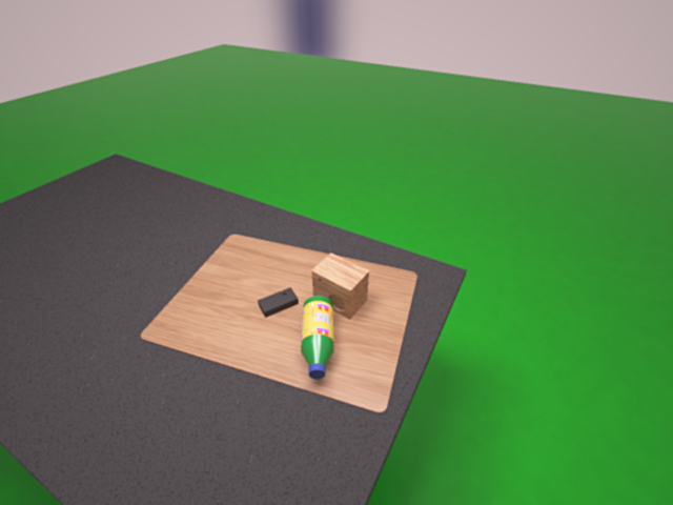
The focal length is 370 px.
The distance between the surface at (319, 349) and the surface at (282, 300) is 6.9 in.
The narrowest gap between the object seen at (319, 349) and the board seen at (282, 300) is 1.5 in.
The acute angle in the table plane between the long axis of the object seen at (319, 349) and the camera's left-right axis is 89°.
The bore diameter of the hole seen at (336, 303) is 1.8 in.
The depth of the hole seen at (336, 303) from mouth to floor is 0.2 in.
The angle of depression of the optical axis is 40°.
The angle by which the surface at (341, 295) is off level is 84°.
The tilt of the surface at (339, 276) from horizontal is 0°.
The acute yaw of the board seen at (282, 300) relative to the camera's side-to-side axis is 30°.
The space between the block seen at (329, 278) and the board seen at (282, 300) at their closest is 1.3 in.
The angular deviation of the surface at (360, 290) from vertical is 0°.
